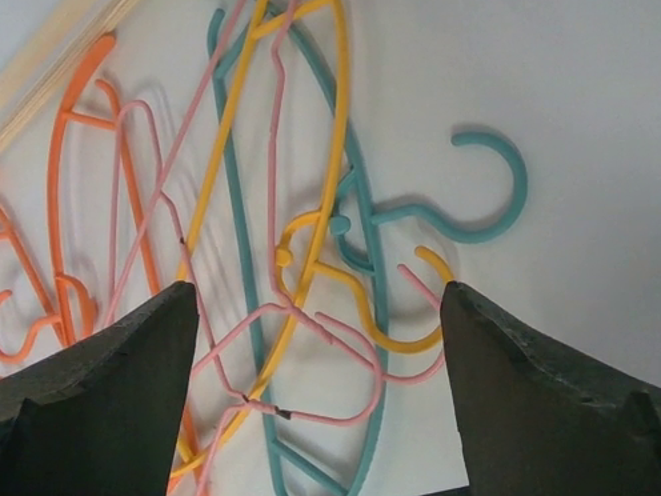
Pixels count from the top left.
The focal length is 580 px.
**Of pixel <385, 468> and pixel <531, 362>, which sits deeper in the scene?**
pixel <385, 468>

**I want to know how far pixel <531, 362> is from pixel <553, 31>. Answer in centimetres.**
24.4cm

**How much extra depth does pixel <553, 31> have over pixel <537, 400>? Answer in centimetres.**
20.0cm

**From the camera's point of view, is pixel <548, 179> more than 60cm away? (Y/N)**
N

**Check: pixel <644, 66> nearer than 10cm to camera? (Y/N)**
N

